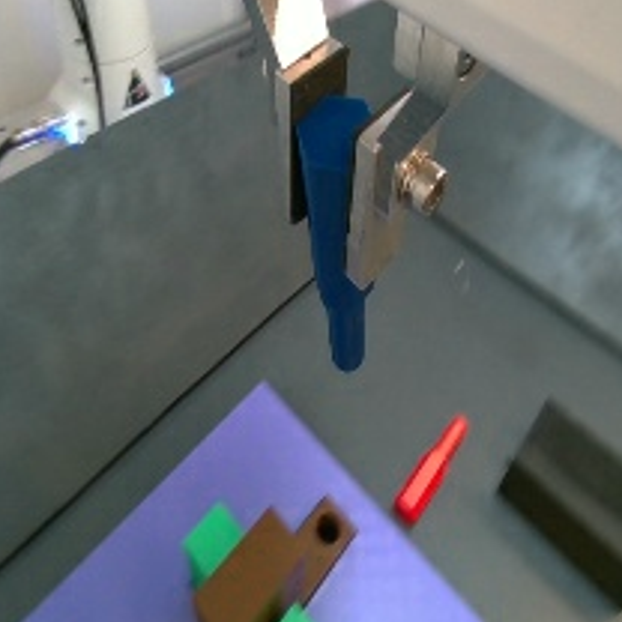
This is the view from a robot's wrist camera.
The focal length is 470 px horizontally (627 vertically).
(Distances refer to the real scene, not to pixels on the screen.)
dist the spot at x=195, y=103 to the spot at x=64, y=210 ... 16 centimeters.
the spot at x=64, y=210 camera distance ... 41 centimeters.
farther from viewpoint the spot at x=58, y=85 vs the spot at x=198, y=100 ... The spot at x=58, y=85.
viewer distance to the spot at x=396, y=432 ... 48 centimeters.
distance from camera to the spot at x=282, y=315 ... 55 centimeters.
